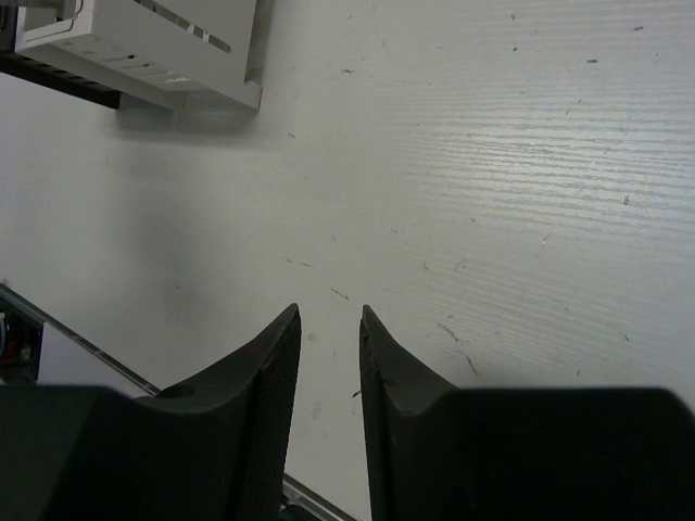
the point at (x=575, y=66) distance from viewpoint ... 8.5 inches
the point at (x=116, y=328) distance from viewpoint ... 17.5 inches
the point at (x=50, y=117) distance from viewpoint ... 21.4 inches
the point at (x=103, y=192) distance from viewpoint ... 18.4 inches
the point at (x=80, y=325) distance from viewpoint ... 19.1 inches
